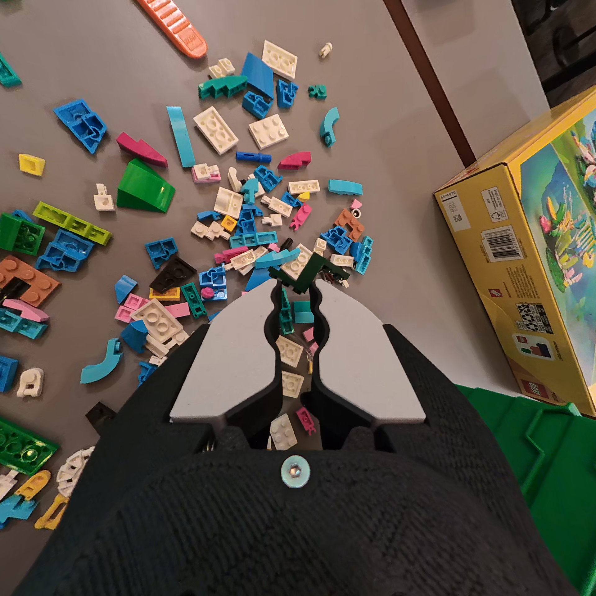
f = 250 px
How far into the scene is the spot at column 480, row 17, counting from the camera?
Its depth is about 25.6 centimetres.
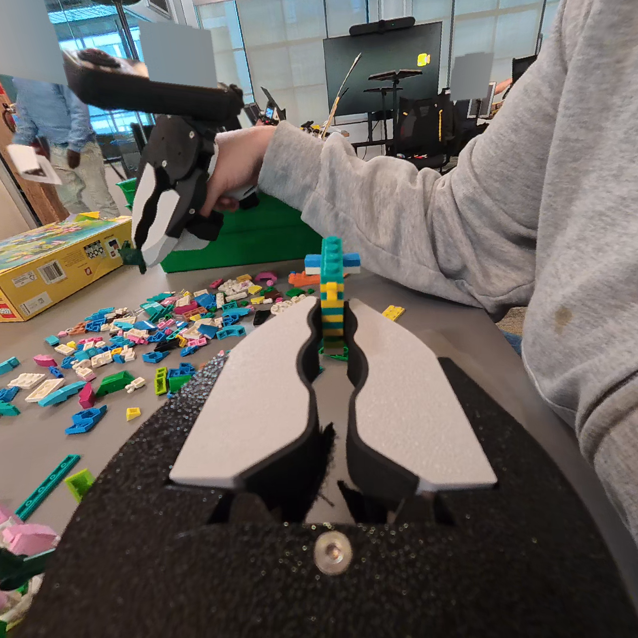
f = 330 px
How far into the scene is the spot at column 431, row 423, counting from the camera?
Its depth is about 7.4 centimetres.
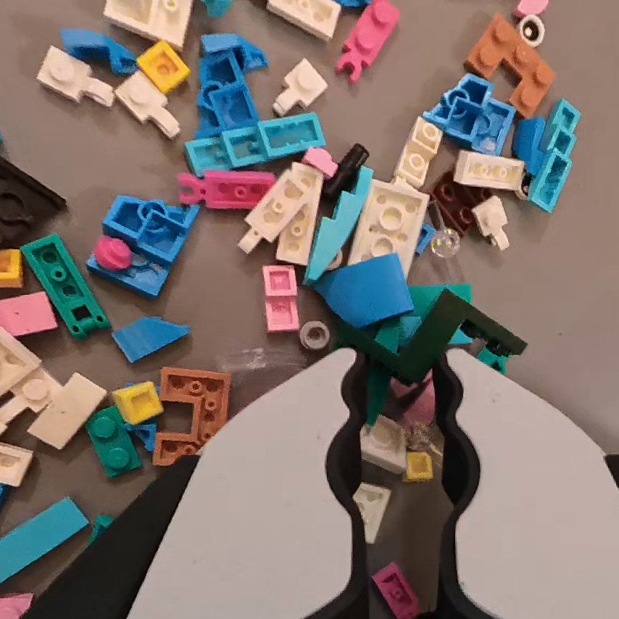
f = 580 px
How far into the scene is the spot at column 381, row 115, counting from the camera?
Its depth is about 16.3 centimetres.
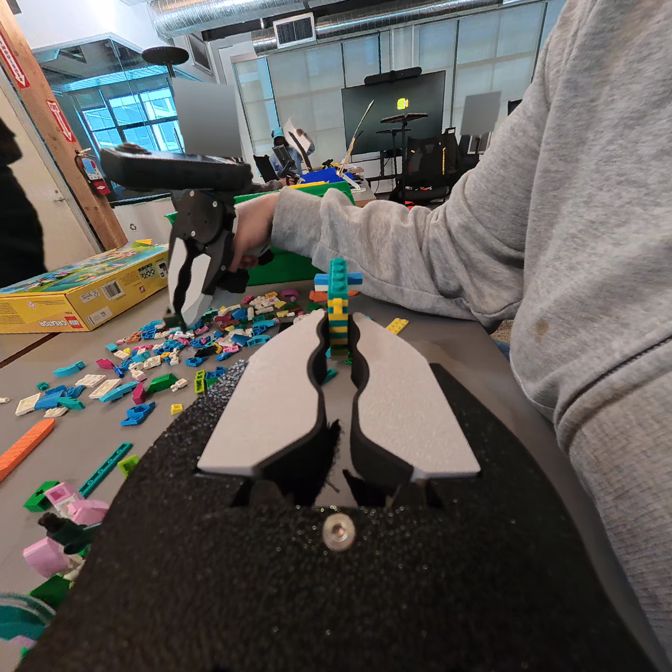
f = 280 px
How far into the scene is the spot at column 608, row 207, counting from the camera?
Its depth is about 17.1 centimetres.
